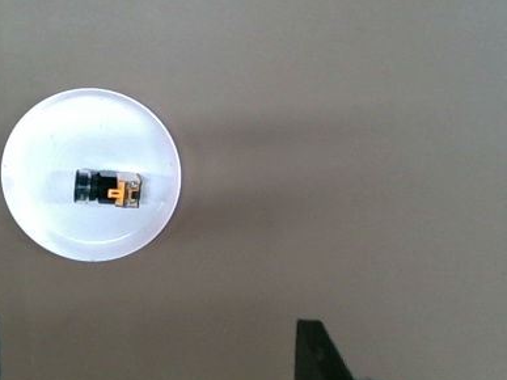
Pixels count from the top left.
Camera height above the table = 53.1 centimeters
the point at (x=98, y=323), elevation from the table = 0.0 centimeters
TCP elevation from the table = 38.1 centimeters
